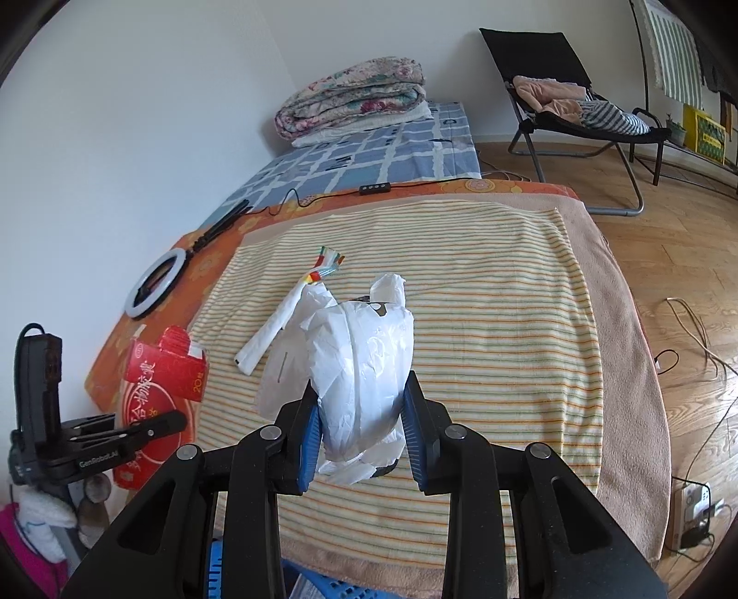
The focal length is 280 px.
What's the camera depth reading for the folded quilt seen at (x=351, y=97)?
101.0 cm
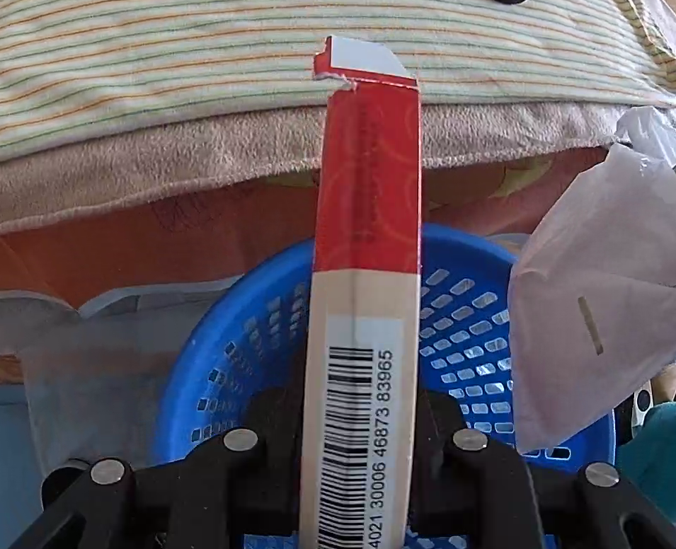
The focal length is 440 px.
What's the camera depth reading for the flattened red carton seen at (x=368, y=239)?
6.9 cm
